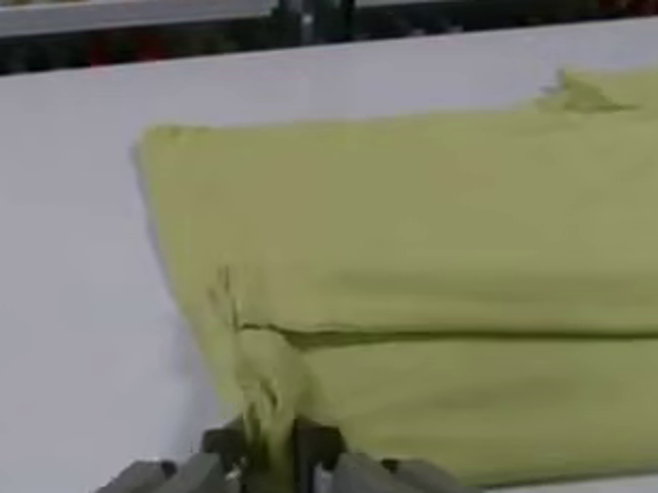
Query: Is the spot at (546, 286) nearer to the camera than the spot at (407, 202), or the other way round?
Result: spot at (546, 286)
Query: Is the fabric at (502, 282) nearer to the camera than the spot at (240, 3), or the other way round?
Result: fabric at (502, 282)
Query: Is the spot at (597, 343) nearer to the camera than the spot at (295, 153), or the other way round?
Result: spot at (597, 343)
Query: Is the spot at (565, 288) nearer to the camera than the spot at (94, 45), or the other way round?
Result: spot at (565, 288)
